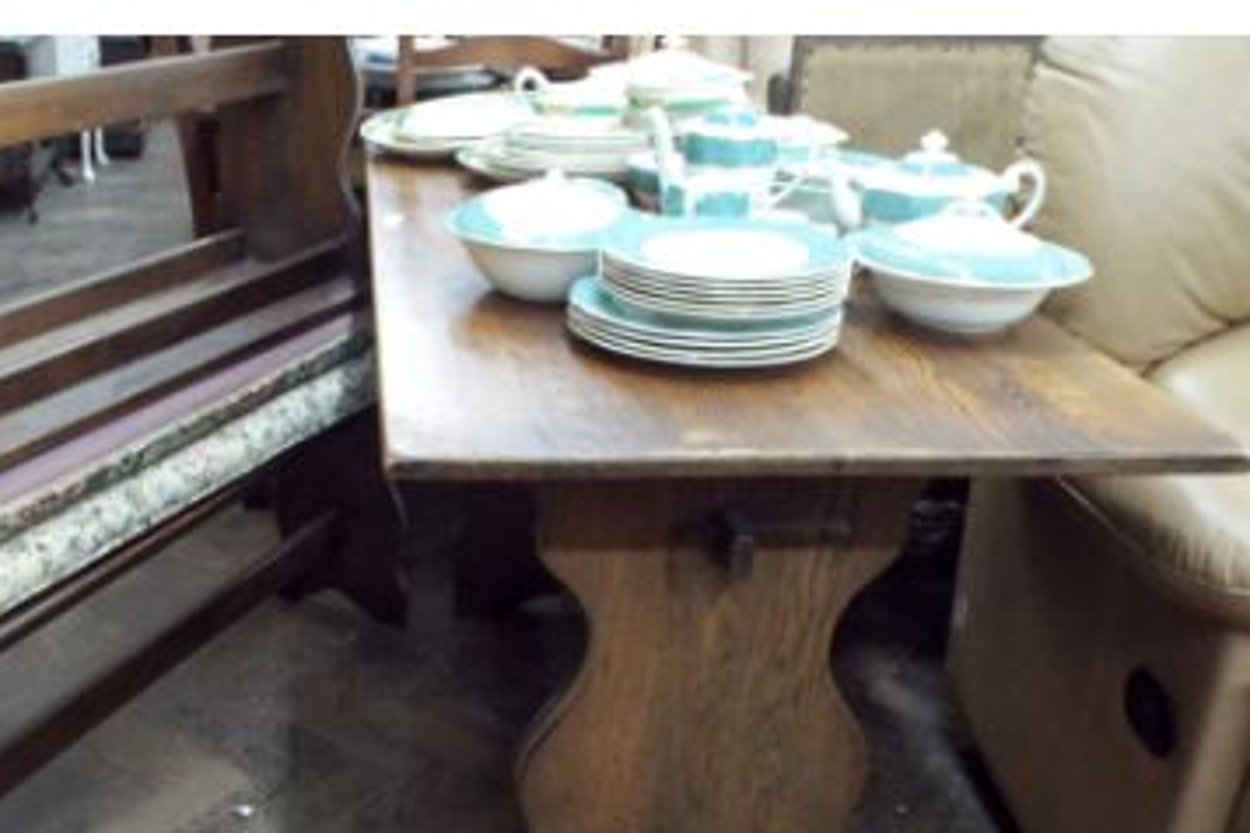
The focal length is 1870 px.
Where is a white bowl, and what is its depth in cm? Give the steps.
Location: (957, 302)
Edge pixels: (873, 285), (1034, 309)
Size in pixels = √((1034 − 873)² + (309 − 285)²) = 163 px
Real size ≈ 16.5 cm
Distance = focal length × real size ÷ size in pixels = 1870 × 16.5 ÷ 163 = 189.3 cm
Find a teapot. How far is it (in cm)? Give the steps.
Location: (929, 187)
Edge pixels: (831, 190), (1041, 180)
Size in pixels = √((1041 − 831)² + (190 − 180)²) = 210 px
Real size ≈ 23.1 cm
Distance = focal length × real size ÷ size in pixels = 1870 × 23.1 ÷ 210 = 205.7 cm
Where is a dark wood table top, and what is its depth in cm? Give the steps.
Location: (726, 418)
Edge pixels: (383, 341), (1244, 460)
Size in pixels = √((1244 − 383)² + (460 − 341)²) = 869 px
Real size ≈ 82.2 cm
Distance = focal length × real size ÷ size in pixels = 1870 × 82.2 ÷ 869 = 176.9 cm
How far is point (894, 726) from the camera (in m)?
2.61
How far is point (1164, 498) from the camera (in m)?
1.93
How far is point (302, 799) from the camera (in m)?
2.45
